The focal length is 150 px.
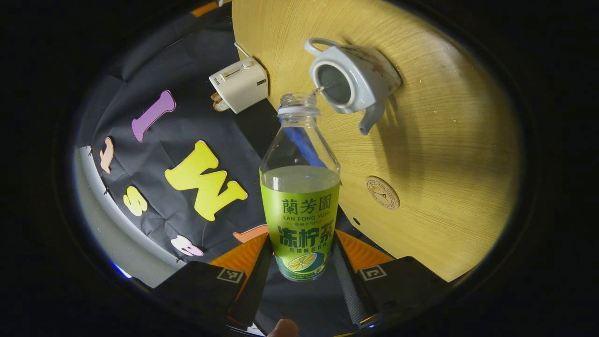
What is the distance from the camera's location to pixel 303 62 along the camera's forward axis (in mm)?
199

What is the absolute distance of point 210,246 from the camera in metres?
0.641

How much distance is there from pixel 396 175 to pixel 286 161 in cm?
20.8

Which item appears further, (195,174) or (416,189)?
(195,174)

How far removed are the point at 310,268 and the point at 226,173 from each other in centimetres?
56.2

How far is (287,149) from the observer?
9.3 centimetres

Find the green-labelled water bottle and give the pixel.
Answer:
[299, 187]

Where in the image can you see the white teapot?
[355, 79]

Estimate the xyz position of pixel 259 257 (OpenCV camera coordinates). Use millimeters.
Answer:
(-30, 71, 90)

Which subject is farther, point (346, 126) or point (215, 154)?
point (215, 154)

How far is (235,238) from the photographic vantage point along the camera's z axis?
0.662m

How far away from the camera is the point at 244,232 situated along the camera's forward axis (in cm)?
66.4

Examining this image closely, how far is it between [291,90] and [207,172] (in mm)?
489

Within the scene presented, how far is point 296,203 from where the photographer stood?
9.0 cm

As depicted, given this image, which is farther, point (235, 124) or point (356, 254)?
point (235, 124)

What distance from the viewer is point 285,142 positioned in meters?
0.095

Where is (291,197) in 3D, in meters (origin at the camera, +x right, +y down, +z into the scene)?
(-0.005, 0.018, 0.090)

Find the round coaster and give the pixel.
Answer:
(383,193)

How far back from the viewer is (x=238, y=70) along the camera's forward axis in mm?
274

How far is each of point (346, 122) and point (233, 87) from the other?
0.944 ft
